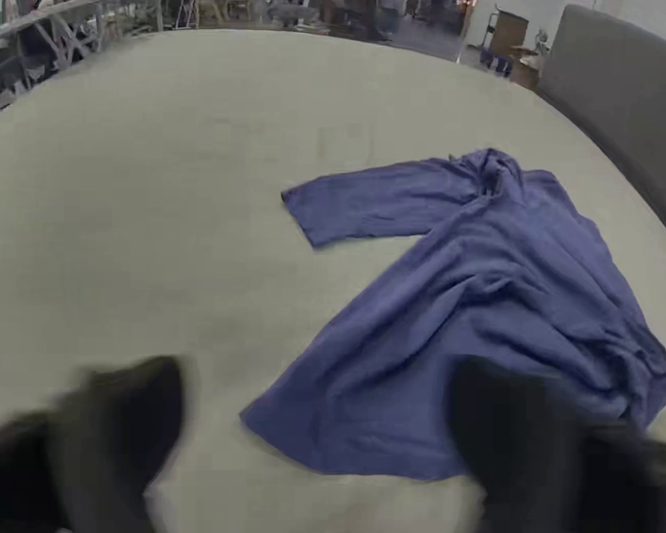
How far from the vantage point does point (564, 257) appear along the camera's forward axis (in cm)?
30.4

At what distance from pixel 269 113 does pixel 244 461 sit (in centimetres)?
47.8

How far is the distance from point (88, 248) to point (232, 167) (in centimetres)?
19.9

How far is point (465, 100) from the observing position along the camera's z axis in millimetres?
672

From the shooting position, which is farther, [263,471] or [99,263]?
[99,263]

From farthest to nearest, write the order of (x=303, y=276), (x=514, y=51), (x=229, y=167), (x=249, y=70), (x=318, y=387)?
1. (x=514, y=51)
2. (x=249, y=70)
3. (x=229, y=167)
4. (x=303, y=276)
5. (x=318, y=387)

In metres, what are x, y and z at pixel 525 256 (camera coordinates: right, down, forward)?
(0.230, -0.005, 0.306)

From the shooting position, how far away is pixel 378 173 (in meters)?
0.36

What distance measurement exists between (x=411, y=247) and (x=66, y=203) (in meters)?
0.41

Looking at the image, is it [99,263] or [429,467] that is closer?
[429,467]

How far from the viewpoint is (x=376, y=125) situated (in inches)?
18.37

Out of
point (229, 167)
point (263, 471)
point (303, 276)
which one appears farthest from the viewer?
point (229, 167)

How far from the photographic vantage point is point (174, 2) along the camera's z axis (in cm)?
277.2

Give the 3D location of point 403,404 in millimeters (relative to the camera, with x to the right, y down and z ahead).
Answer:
(54, 106, 208)

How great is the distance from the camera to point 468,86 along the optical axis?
79.6 cm

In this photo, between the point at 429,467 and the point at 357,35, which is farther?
the point at 357,35

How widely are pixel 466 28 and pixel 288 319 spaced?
804.3 cm

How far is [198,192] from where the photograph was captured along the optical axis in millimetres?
303

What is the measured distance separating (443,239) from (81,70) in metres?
1.17

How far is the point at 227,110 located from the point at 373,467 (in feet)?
1.72

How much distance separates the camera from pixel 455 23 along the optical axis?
4.95 metres

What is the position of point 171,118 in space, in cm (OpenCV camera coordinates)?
(-27.4, -24.4, 40.2)

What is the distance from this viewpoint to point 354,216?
0.31 metres
